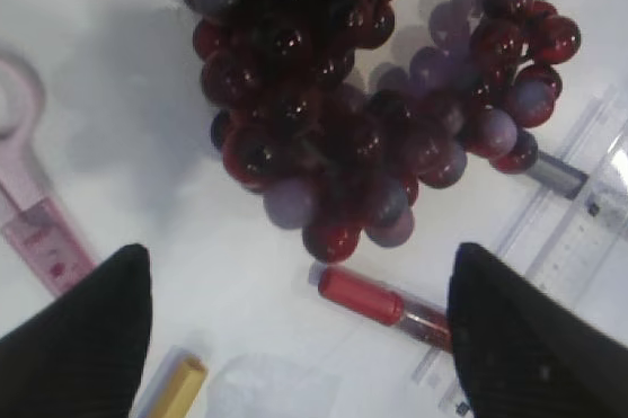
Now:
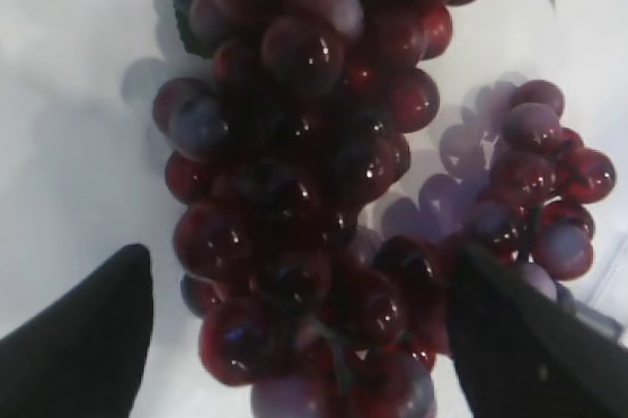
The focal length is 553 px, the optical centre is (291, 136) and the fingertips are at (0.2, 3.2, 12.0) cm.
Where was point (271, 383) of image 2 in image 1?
[276, 184]
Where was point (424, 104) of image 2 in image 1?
out of view
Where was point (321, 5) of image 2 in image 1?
out of view
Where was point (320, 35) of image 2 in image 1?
out of view
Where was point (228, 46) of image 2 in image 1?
out of view
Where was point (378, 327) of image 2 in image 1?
[363, 154]
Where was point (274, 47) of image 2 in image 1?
out of view
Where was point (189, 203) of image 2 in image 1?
[210, 54]
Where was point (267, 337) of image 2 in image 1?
[273, 151]
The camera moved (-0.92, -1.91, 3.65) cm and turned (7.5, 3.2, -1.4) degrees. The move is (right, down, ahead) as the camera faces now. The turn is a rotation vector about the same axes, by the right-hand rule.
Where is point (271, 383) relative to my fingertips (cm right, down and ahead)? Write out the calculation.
Match in image 1: (276, 184)
Lens distortion: small
With the camera's turn undone = (276, 184) rotated by (-7.5, -3.2, 1.4) degrees = (242, 258)
Shift in y = 258 - 383 = -125 px
Pixels from centre = 258 - 136 = 122 px
Depth = (focal length * move down - pixels from centre * move ahead) / shift = (553 * (-1.91) - 122 * 3.65) / (-125) = (-1056.23 - 445.3) / (-125) = -1501.53 / (-125) = 12.0 cm
Right of the camera = (x - centre x) * depth / focal length = (271 - 291) * 12.0 / 553 = -0.4 cm
Down from the camera = (y - centre y) * depth / focal length = (383 - 136) * 12.0 / 553 = 5.4 cm
From the fingertips = (right, down, depth) - fingertips = (-0.4, 5.4, 12.0) - (0.2, 3.2, 12.0) = (-0.6, 2.2, 0.0) cm
If I closed now, would that point be between the fingertips? no
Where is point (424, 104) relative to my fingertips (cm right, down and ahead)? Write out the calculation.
Match in image 1: out of view, so can't triangulate
Estimated depth ≈ 15.1 cm
Right of the camera = (x - centre x) * depth / focal length = (424 - 291) * 15.1 / 553 = 3.6 cm
Down from the camera = (y - centre y) * depth / focal length = (104 - 136) * 15.1 / 553 = -0.9 cm
From the fingertips = (right, down, depth) - fingertips = (3.6, -0.9, 15.1) - (0.2, 3.2, 12.0) = (3.4, -4.1, 3.1) cm
If I closed now, would that point be between the fingertips? no
